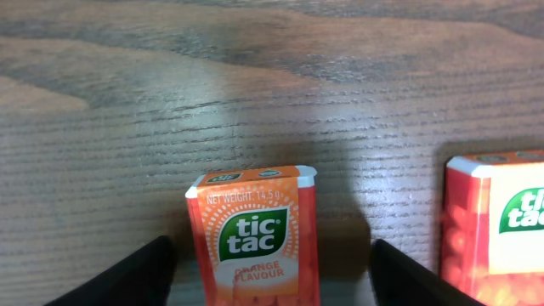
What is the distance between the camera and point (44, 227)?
About 9 cm
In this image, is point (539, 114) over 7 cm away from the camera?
Yes
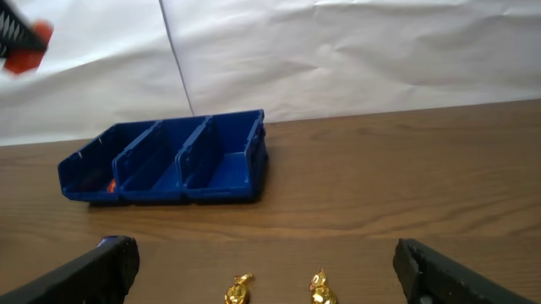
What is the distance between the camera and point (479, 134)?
About 45 cm
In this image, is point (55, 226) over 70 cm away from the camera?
No
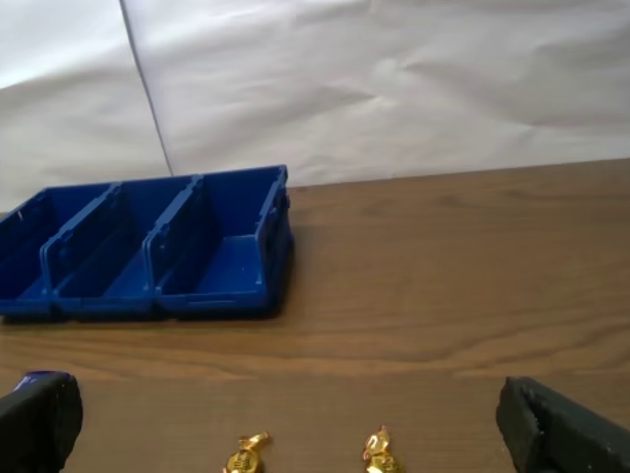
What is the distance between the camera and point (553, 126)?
About 53 cm
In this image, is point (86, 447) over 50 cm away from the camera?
No
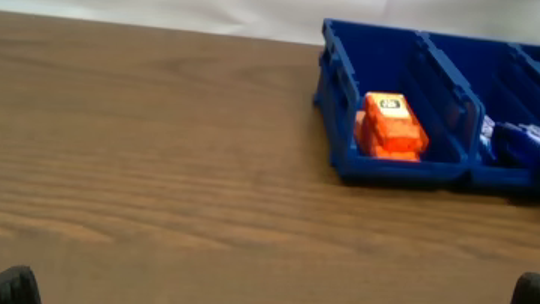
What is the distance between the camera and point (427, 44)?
About 44 cm
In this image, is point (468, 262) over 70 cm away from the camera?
No
